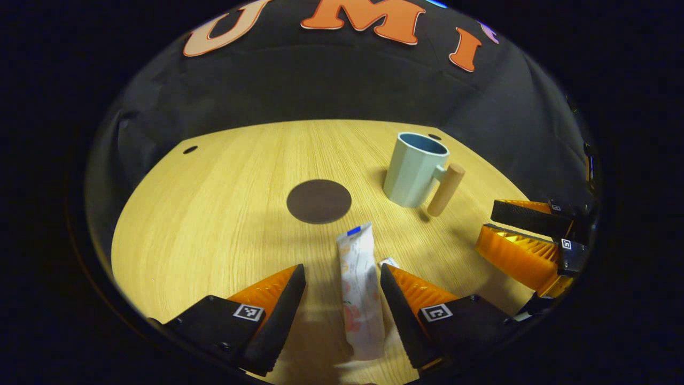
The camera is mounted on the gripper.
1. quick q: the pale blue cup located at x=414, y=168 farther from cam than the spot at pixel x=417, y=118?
Nope.
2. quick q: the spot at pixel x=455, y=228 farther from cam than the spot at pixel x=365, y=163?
Nope.
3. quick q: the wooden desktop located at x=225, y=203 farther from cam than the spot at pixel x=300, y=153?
Nope.
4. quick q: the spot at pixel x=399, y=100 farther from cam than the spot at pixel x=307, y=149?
Yep.
